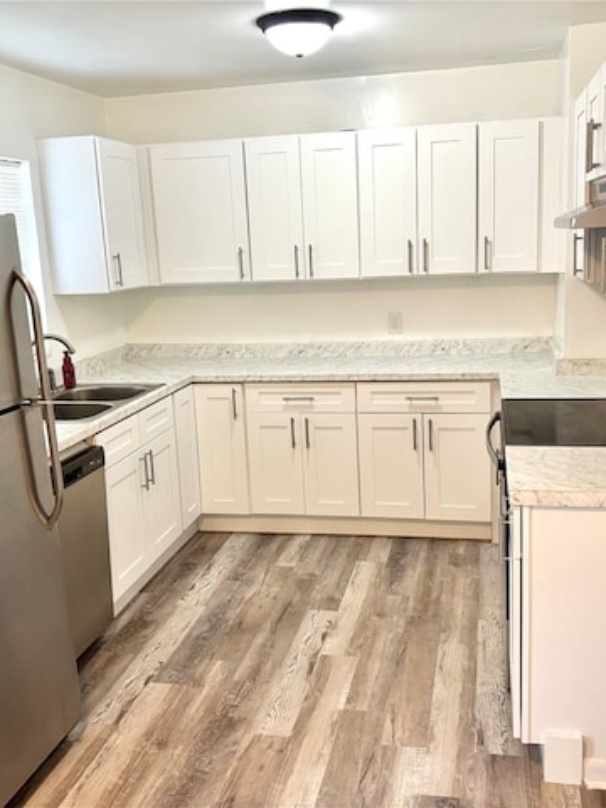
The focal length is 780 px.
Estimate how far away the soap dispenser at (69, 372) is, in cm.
389.6
